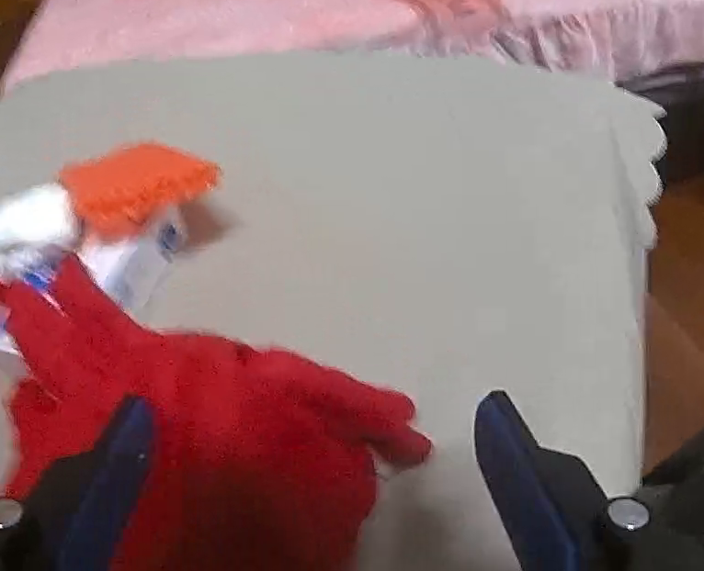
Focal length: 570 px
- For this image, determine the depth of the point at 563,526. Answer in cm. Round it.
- 7 cm
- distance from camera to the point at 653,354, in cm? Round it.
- 79 cm
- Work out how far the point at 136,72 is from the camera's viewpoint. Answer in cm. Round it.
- 44 cm
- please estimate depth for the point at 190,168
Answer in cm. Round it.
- 23 cm
